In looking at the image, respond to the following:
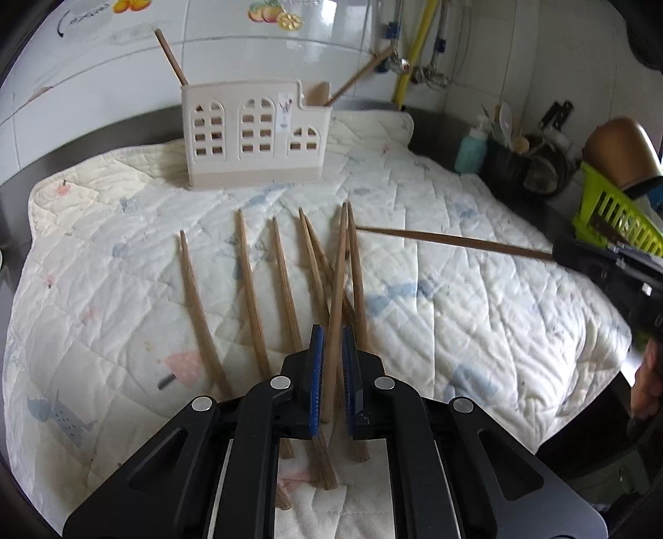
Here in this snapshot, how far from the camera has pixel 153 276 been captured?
178mm

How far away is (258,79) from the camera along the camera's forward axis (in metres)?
0.224

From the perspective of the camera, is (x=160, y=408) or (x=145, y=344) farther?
(x=145, y=344)

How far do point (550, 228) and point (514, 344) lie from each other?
41.3 cm

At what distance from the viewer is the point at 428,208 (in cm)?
33.1

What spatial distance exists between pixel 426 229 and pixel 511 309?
0.135 meters

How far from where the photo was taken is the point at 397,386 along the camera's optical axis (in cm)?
7.7

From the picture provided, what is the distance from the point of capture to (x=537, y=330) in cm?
18.6

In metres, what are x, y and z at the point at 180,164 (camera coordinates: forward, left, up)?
(0.304, 0.227, 0.153)

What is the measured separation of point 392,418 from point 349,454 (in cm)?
7.0

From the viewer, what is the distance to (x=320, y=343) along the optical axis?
10.6cm

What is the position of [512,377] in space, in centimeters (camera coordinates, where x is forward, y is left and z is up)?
(15.0, -13.8, -8.4)

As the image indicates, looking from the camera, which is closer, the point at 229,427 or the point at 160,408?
the point at 229,427

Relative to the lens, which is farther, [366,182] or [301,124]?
[366,182]

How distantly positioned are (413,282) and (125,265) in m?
0.268

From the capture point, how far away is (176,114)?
10.89 inches

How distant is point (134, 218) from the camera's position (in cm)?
23.4
